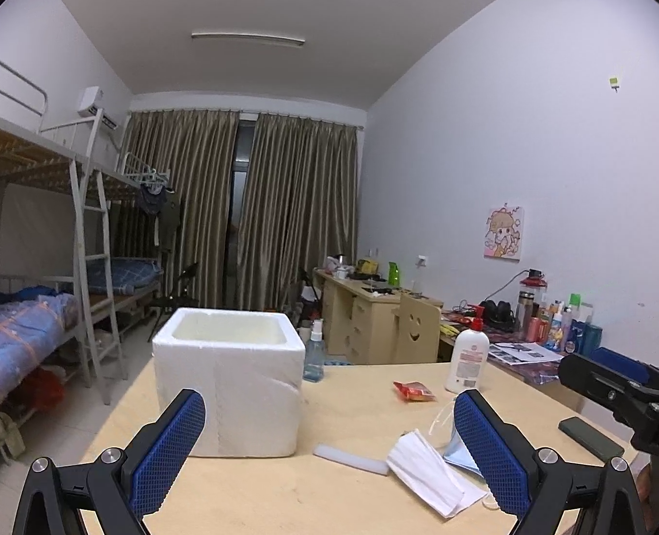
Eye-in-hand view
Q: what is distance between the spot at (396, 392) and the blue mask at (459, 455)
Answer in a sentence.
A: Between the spot at (396, 392) and the blue mask at (459, 455), the distance is 23.6 cm.
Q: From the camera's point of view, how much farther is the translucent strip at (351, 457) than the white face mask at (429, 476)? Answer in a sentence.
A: With the white face mask at (429, 476) set to zero depth, the translucent strip at (351, 457) sits at 7.1 cm.
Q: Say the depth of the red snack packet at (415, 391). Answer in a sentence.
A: Looking through the camera, the red snack packet at (415, 391) is about 52.0 cm away.
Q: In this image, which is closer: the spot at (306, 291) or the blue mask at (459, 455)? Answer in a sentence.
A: Looking at the spot at (306, 291) and the blue mask at (459, 455), what sits nearer the lens is the blue mask at (459, 455).
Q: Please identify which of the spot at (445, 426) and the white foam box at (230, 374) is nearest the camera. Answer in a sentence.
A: Comparing the spot at (445, 426) and the white foam box at (230, 374), the smaller distance from the camera belongs to the white foam box at (230, 374).
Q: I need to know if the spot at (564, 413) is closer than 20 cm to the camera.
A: No
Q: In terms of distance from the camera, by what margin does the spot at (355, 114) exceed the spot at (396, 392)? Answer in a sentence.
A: The depth of the spot at (355, 114) exceeds that of the spot at (396, 392) by 330.8 cm.
